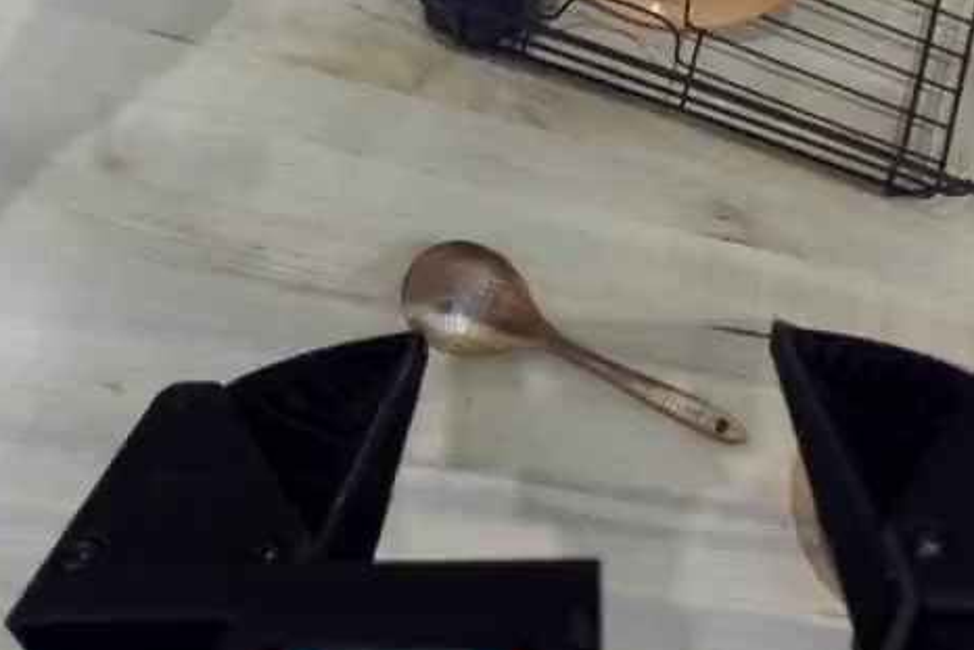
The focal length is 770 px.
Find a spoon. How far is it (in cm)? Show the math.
Pixel: (469, 308)
Edges: (408, 271), (744, 439)
Size in pixels = √((744 − 408)² + (439 − 271)²) = 376 px
True size ≈ 24.0 cm
Depth = focal length × true size / size in pixels = 770 × 24.0 / 376 = 49.1 cm
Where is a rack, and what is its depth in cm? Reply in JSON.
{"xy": [874, 80], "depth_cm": 55.2}
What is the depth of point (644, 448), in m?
0.496
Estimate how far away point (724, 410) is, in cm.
50.0
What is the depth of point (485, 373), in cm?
48.2
